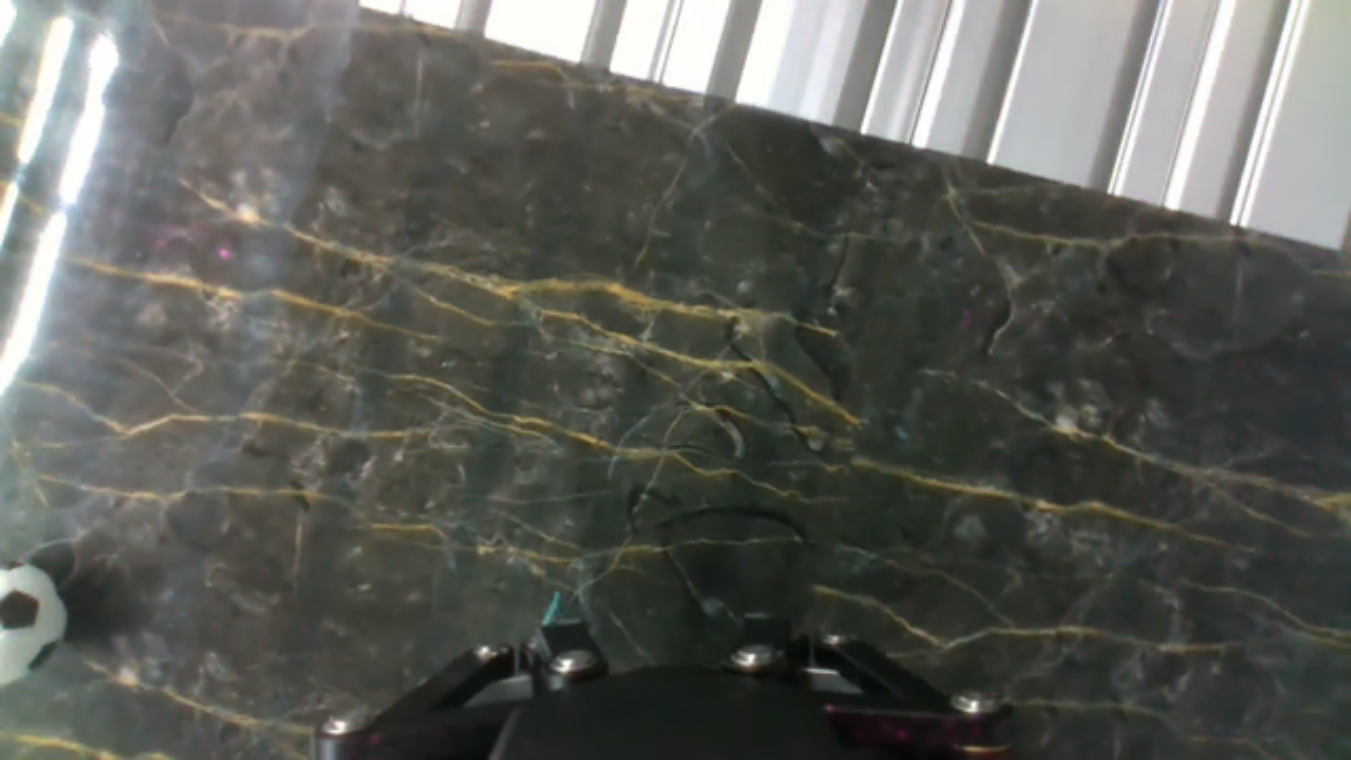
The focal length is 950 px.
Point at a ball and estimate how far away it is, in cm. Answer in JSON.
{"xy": [30, 602], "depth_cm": 26.9}
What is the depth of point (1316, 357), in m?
0.294
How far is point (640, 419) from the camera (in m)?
0.294
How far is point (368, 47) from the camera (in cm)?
29.4
